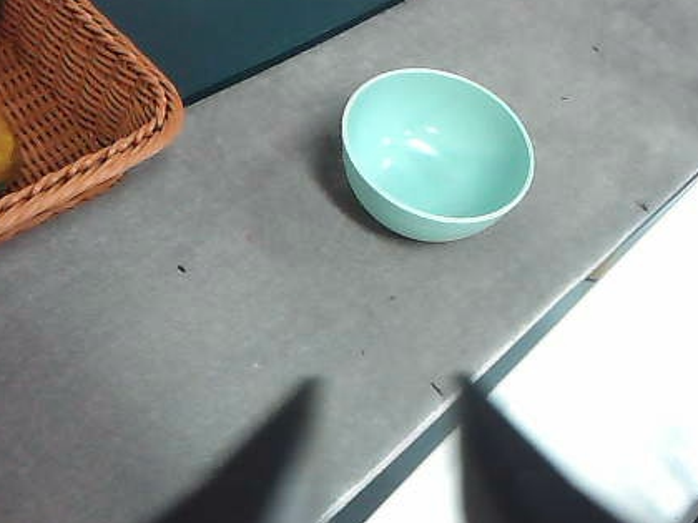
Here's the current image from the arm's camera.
Work out how far point [82, 133] is from the camera's viewpoint. Roughly is fine. Say it as you would aloud.
Eighteen inches
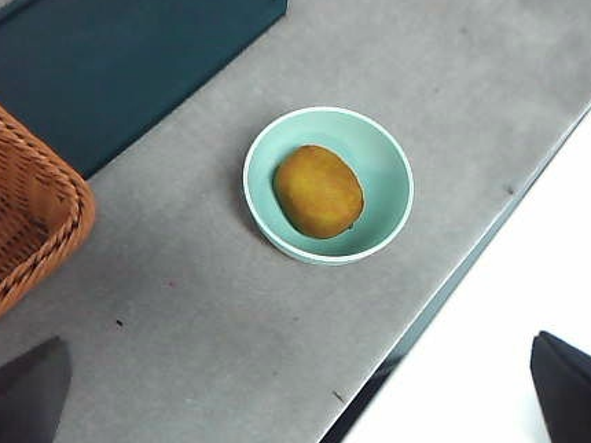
Work out how far point [369, 351] is from the camera's viewpoint. Roughly is fine. Say it as you would aloud.
Eighteen inches
